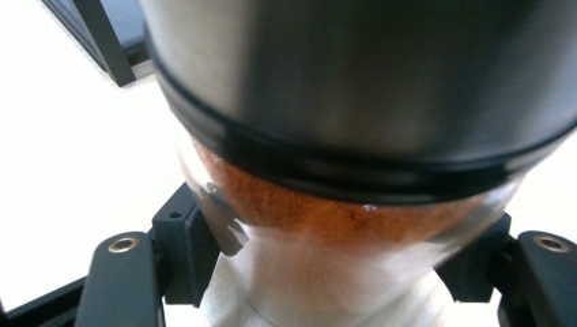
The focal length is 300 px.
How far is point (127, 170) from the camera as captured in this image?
0.155 metres

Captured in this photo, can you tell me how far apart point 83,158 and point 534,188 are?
0.253 m

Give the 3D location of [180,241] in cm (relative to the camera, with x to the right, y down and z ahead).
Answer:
(-2.6, 1.9, 7.2)

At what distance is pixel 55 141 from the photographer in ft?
0.535

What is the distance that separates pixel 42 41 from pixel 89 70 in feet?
0.177

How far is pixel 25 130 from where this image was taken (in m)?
0.166

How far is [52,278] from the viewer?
12.1 cm

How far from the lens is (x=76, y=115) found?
0.176 meters

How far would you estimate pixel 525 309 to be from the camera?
0.062 m

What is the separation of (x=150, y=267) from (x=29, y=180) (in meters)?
0.134

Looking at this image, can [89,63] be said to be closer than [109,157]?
No

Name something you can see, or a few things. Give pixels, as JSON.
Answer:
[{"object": "lid", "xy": [354, 87]}]

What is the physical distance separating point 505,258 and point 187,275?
77 millimetres

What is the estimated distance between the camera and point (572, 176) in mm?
174

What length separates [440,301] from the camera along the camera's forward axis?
106mm

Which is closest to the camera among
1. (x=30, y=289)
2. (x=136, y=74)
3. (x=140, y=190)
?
(x=30, y=289)

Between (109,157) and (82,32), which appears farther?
(82,32)

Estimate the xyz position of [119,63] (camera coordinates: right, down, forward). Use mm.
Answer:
(-110, -65, 192)
